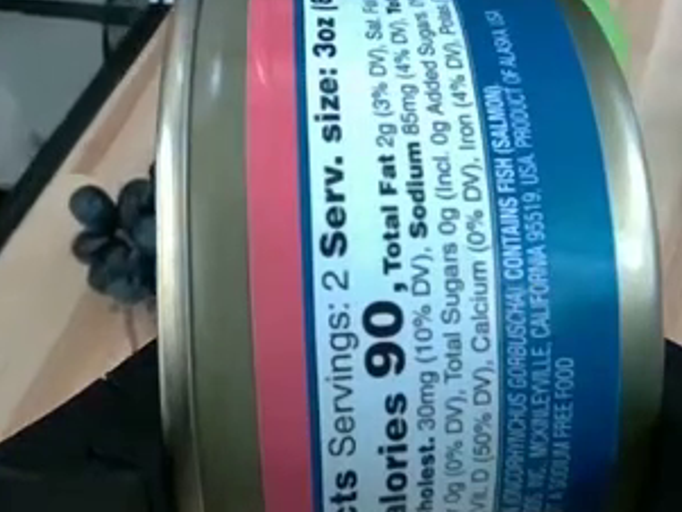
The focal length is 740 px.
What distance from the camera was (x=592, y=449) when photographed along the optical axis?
0.221 ft

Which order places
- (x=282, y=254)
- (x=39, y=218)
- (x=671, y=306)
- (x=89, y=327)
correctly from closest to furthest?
1. (x=282, y=254)
2. (x=671, y=306)
3. (x=89, y=327)
4. (x=39, y=218)

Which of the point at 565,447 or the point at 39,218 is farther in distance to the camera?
the point at 39,218

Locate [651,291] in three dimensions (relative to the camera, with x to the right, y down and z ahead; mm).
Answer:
(27, 3, 65)

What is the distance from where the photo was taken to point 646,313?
0.06 m

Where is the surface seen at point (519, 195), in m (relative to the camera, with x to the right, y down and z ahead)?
(0.015, -0.005, 0.064)

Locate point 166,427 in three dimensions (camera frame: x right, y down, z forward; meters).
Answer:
(-0.015, 0.015, 0.066)

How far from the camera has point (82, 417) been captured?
6.7cm

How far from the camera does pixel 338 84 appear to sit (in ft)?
0.22

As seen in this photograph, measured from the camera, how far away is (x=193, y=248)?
0.06m

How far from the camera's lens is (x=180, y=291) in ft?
0.20

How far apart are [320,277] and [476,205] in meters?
0.01

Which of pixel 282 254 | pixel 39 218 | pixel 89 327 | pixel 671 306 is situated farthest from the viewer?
pixel 39 218

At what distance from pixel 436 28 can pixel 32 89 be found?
6.305 feet

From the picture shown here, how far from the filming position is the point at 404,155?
6.4 centimetres

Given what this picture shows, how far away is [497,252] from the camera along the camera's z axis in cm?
6.3

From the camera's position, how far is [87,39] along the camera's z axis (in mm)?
1847

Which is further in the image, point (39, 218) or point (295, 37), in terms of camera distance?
point (39, 218)

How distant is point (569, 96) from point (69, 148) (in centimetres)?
37.3

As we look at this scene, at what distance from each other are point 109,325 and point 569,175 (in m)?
0.29

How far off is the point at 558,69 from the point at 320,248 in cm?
2.9
